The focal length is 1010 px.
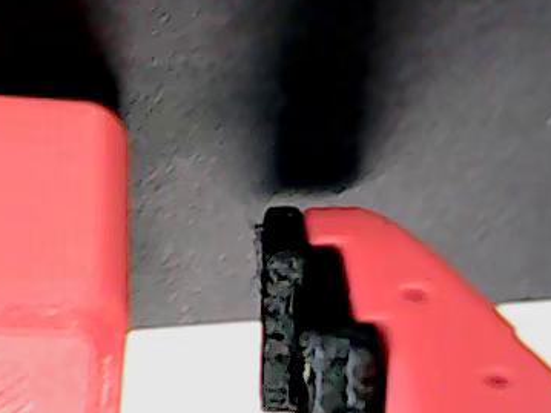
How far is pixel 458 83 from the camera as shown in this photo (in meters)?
0.123

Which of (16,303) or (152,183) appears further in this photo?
(152,183)

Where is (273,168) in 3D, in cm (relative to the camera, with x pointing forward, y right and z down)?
(12.8, 0.0, -0.5)

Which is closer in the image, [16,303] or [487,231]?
[16,303]

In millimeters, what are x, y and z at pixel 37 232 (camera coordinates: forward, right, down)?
(95, -23, 2)

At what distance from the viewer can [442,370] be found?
84 mm

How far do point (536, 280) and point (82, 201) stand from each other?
0.229ft

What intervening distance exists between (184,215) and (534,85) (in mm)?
47

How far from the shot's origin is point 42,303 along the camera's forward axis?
3.51 inches

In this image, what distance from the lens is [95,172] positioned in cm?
10.3

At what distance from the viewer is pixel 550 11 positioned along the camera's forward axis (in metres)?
0.119

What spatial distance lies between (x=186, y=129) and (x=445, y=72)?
3.2 centimetres

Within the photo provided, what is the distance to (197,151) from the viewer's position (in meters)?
0.126

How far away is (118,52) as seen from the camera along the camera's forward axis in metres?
0.117

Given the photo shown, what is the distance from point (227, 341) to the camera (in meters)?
0.147

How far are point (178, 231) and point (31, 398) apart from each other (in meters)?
0.047

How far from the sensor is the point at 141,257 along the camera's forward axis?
0.134 m

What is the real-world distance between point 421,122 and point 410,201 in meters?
0.012

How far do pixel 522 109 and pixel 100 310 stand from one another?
63 millimetres

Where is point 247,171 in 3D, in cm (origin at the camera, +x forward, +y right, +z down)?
(12.8, -0.3, -0.4)

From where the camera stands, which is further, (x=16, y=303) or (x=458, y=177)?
(x=458, y=177)
